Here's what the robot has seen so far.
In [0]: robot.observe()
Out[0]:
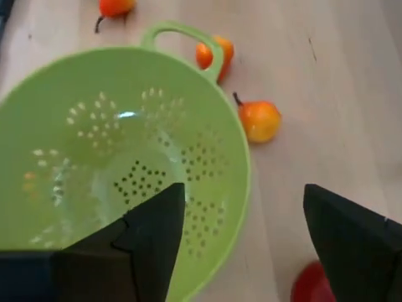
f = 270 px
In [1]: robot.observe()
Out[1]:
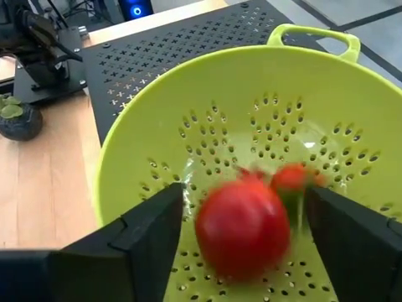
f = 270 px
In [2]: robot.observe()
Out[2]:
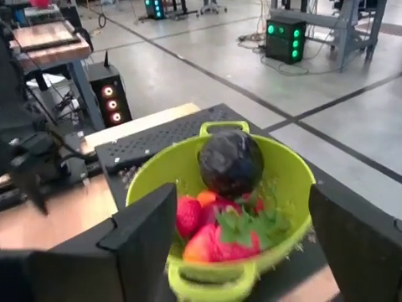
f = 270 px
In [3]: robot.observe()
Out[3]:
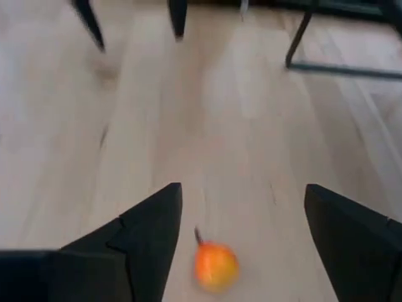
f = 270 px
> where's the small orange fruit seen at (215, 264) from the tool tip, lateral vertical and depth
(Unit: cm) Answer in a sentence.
I'd say 1.4 cm left, 8.8 cm down and 5.6 cm forward.
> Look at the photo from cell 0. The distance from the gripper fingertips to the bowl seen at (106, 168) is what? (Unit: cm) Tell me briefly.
roughly 13.3 cm
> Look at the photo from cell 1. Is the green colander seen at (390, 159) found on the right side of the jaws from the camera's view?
Yes
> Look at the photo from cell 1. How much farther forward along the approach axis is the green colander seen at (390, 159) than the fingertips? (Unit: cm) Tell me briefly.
About 3.1 cm along the axis.
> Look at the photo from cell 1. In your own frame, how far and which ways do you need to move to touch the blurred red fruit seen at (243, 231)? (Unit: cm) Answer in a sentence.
The fingertips need to go 0.1 cm left, 1.8 cm down and 0.1 cm forward.
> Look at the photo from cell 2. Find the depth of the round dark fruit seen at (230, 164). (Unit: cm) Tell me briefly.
Approximately 23.2 cm.
